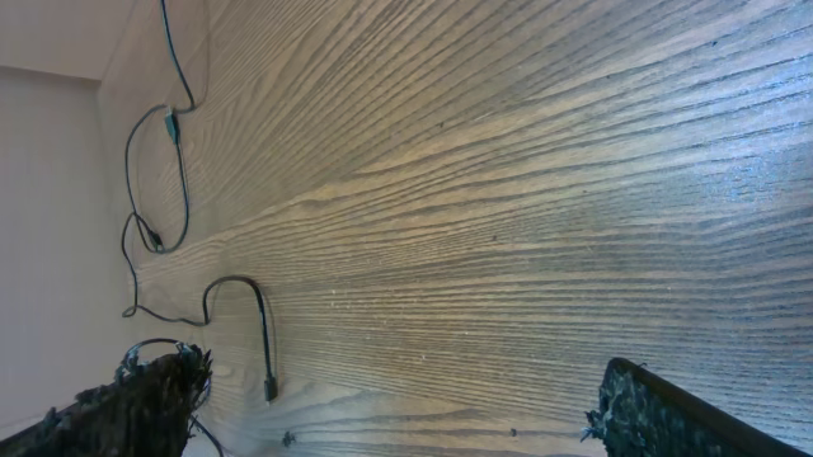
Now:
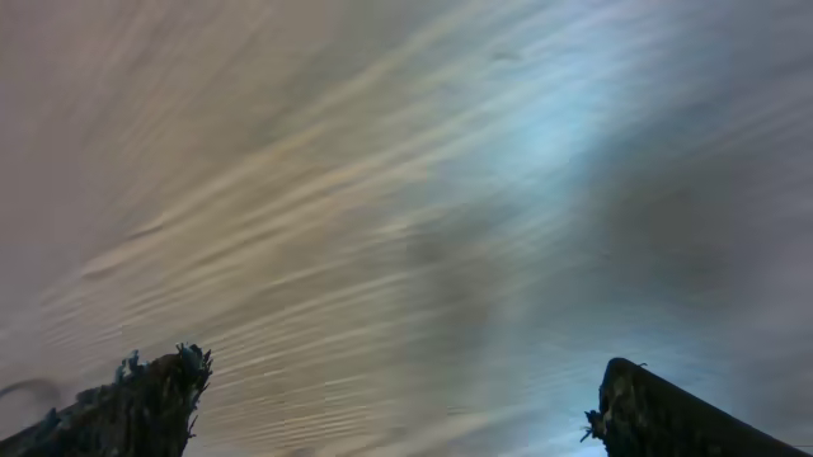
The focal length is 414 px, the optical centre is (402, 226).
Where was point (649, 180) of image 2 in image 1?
out of view
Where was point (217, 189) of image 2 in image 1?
[451, 145]
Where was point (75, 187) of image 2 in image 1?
[310, 121]
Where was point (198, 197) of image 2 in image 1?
[429, 149]
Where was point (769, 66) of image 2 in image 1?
out of view
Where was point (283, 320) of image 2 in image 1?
[492, 286]
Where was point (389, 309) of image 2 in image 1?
[624, 305]
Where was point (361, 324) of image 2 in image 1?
[583, 312]
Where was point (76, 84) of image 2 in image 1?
[331, 27]
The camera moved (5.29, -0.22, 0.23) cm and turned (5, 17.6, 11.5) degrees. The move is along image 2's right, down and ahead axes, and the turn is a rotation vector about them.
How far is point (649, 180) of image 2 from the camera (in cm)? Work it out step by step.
Same point in image 1: out of view, so can't triangulate
Depth by eye ≈ 14.6 cm
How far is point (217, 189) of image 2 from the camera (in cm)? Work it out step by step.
Same point in image 1: (451, 145)
Lens distortion: small
Without the rotation = (451, 145) rotated by (-5, -17.6, -11.5) degrees = (310, 186)
Parallax in x = 310 - 217 = 93 px
Pixels from centre = 310 - 402 = -92 px
Depth = (focal length × move right - pixels from centre × move ahead) / parallax = (414 × 5.29 - (-92) × 0.23) / 93 = (2190.06 - (-21.16)) / 93 = 2211.22 / 93 = 23.8 cm
